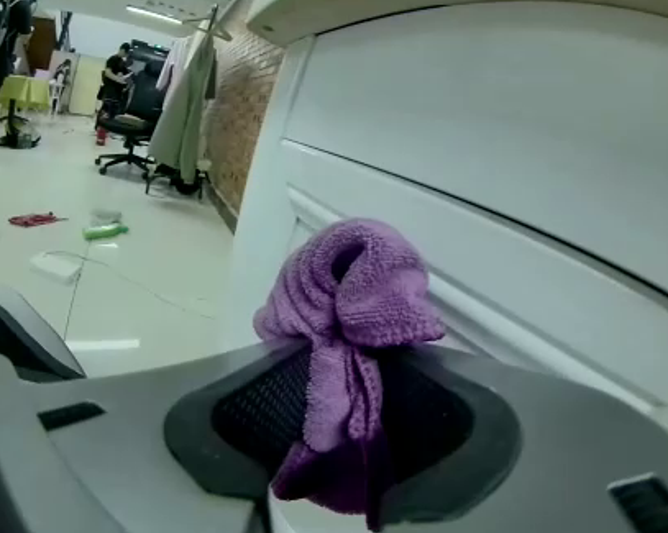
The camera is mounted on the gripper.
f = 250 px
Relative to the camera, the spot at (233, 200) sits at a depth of 156.2cm.
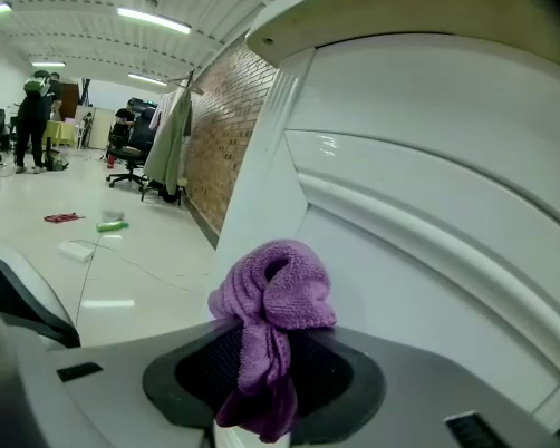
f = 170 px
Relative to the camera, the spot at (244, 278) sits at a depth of 10.0cm.
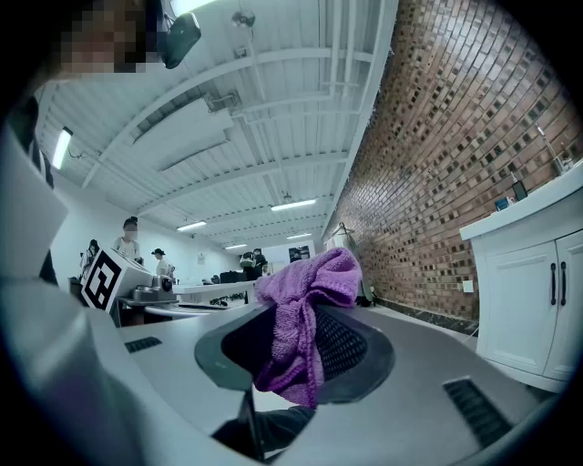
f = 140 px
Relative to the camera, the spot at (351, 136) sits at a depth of 201.2cm.
